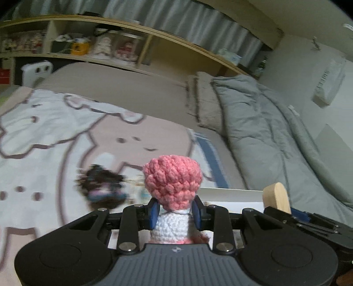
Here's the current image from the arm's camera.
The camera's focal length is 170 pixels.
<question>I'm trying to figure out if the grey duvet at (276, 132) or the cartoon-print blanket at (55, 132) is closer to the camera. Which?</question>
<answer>cartoon-print blanket</answer>
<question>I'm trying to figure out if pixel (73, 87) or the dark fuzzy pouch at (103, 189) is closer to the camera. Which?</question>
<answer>dark fuzzy pouch at (103, 189)</answer>
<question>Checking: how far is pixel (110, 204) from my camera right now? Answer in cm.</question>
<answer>28.4</answer>
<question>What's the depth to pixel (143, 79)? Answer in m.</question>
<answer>0.838</answer>
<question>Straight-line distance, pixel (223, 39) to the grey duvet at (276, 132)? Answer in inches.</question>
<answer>37.6</answer>
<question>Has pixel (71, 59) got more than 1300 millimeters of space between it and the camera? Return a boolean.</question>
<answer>False</answer>
